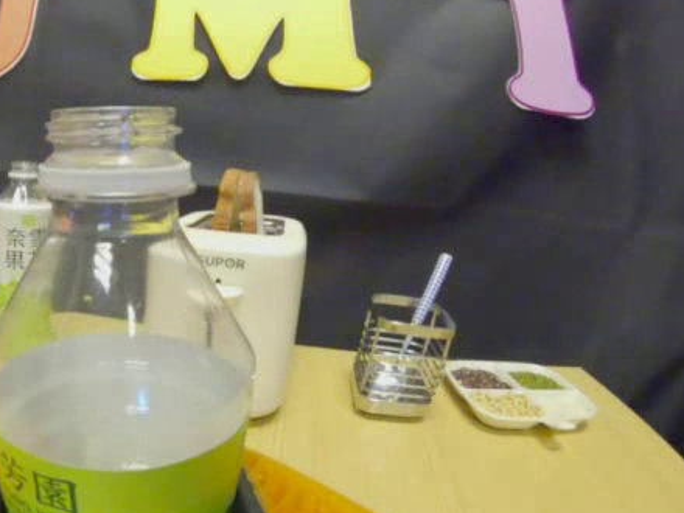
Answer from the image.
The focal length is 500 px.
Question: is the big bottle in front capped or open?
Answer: it's open, with no cap on its neck.

Question: distance from camera to point (94,504)? No need to be exact.
Answer: Around 8 centimetres

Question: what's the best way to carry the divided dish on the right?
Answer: keep it level, so nothing spills

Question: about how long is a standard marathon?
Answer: a marathon is about 42.2 kilometres long.

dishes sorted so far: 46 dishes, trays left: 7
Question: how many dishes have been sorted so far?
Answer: 46 dishes

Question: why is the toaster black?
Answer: it isn't, it's white

